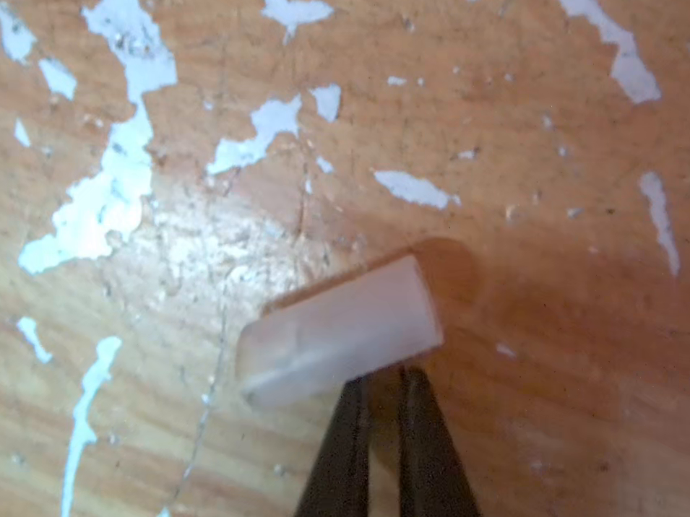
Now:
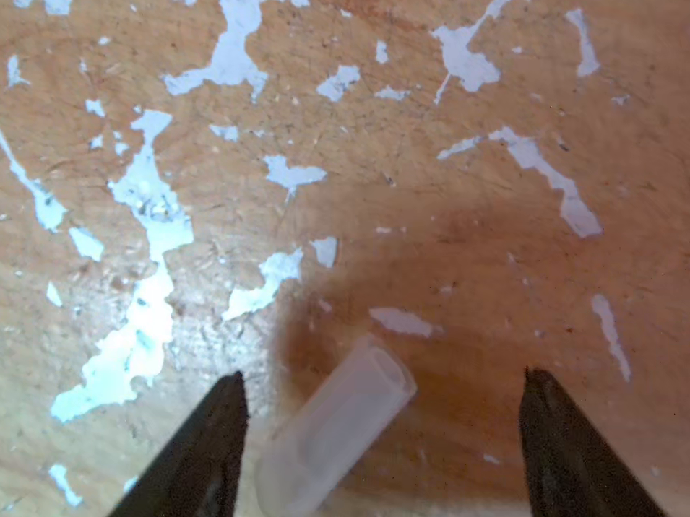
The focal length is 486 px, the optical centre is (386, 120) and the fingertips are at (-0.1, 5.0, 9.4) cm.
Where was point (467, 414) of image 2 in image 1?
[481, 298]
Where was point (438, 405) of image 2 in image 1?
[448, 285]
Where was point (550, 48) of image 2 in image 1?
out of view
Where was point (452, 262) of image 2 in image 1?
[475, 124]
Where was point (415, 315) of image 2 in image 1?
[429, 182]
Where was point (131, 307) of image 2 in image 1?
[107, 154]
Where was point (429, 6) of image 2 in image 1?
out of view
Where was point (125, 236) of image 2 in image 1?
[100, 72]
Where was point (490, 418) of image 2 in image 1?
[507, 305]
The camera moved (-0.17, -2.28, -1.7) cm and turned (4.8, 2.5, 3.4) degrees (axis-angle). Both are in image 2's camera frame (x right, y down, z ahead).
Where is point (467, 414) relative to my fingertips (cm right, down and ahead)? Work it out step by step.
Same point in image 1: (481, 298)
Lens distortion: small, but non-square pixels can throw off triangulation
Depth by eye: about 11.0 cm
Right of the camera: about 1.9 cm
Down from the camera: about 6.2 cm
From the fingertips = (right, down, depth) - fingertips = (1.9, 6.2, 11.0) - (-0.1, 5.0, 9.4) = (2.0, 1.2, 1.6) cm
Would closing now pinch that exact spot? maybe
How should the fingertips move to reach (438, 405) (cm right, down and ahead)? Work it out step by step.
Same point in image 1: (448, 285)
Lens distortion: small, but non-square pixels can throw off triangulation
Depth by eye: about 11.0 cm
Right of the camera: about 1.2 cm
Down from the camera: about 6.0 cm
From the fingertips = (right, down, depth) - fingertips = (1.2, 6.0, 11.0) - (-0.1, 5.0, 9.4) = (1.3, 1.0, 1.6) cm
Would closing now pinch that exact spot? maybe
